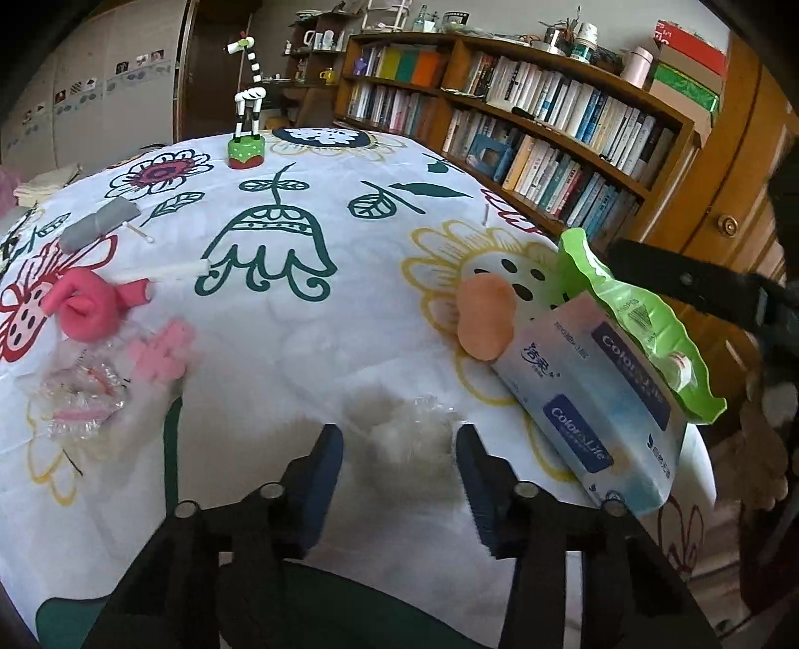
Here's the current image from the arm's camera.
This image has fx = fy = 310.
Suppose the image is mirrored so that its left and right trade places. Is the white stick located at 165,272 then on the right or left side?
Right.

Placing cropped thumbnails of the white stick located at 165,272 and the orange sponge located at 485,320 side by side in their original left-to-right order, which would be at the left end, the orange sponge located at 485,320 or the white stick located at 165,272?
The white stick.

